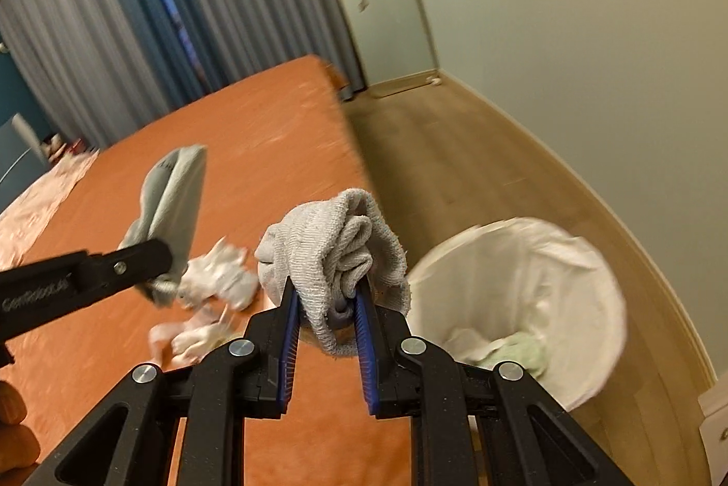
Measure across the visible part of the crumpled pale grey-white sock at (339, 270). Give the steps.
Physical size ≈ 4.0 cm
Edges: (300, 300), (392, 231)
Apparent size = sqrt((392 - 300)^2 + (300 - 231)^2) = 115 px
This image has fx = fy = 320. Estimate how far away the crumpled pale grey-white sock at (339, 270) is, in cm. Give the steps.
Depth = focal length * physical size / apparent size = 320 * 4.0 / 115 = 11.1 cm
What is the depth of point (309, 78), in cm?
114.7
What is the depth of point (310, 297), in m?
0.099
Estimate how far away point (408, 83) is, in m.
1.998
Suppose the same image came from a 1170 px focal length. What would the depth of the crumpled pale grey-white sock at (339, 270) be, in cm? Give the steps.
Depth = focal length * physical size / apparent size = 1170 * 4.0 / 115 = 40.7 cm
